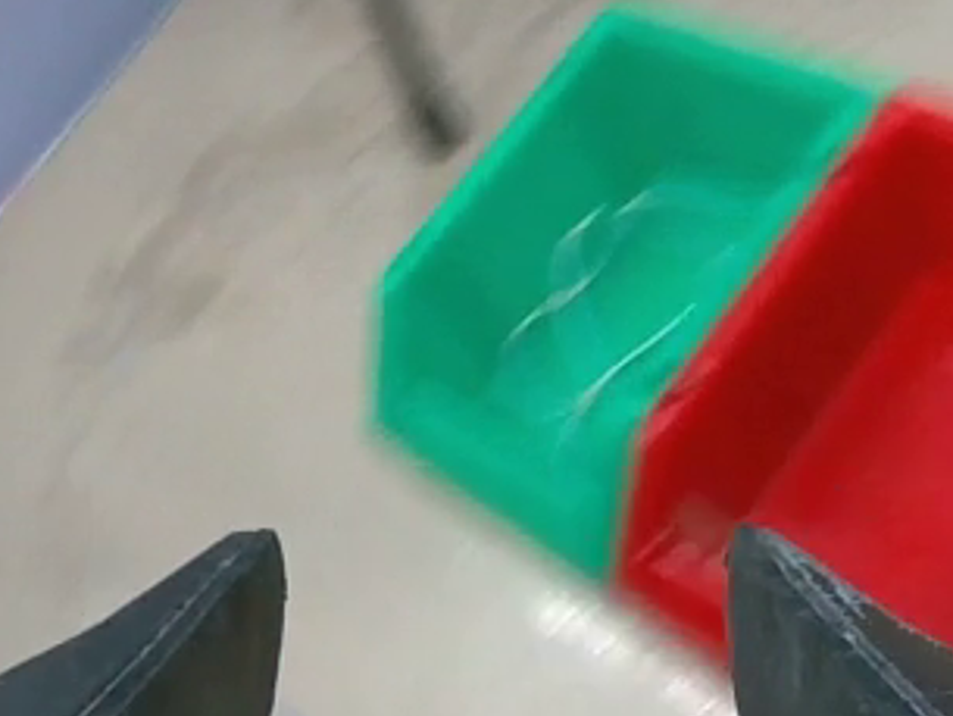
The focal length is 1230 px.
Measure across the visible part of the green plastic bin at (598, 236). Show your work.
Real span: about 18.2 cm
Edges: (461, 487), (720, 33)
Span in pixels = sqrt((720 - 461)^2 + (487 - 33)^2) = 523 px
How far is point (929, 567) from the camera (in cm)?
39.1
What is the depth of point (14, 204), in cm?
68.4
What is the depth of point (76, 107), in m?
0.753
